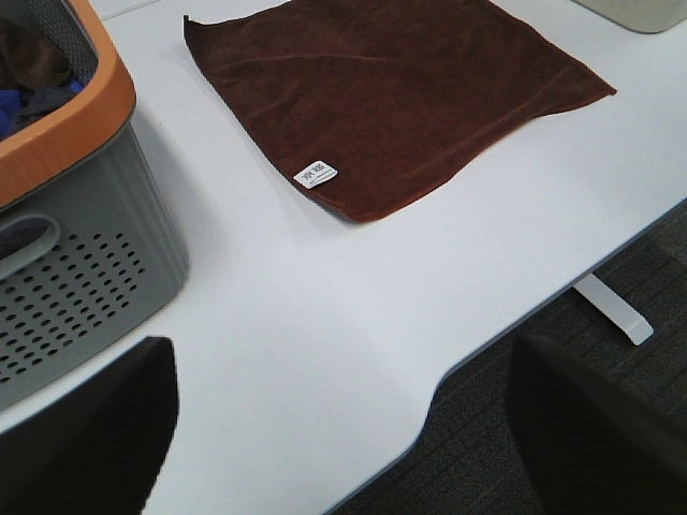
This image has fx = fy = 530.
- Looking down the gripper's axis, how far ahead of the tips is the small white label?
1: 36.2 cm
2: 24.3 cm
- 1
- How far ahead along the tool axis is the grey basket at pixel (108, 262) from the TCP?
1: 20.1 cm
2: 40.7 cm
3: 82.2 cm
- 1
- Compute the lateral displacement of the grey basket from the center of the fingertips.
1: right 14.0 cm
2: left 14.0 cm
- 2
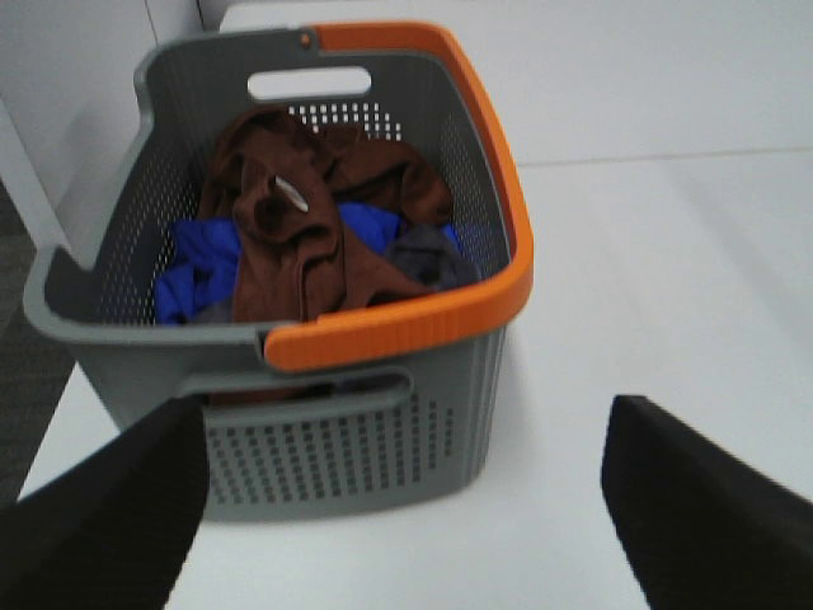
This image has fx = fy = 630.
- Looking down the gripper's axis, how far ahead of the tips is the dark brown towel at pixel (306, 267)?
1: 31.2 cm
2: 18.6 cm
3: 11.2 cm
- 1
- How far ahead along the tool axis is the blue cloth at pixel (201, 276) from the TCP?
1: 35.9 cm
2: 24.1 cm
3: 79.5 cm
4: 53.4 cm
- 1
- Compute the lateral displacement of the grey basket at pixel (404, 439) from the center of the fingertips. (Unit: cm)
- Right 0.3 cm
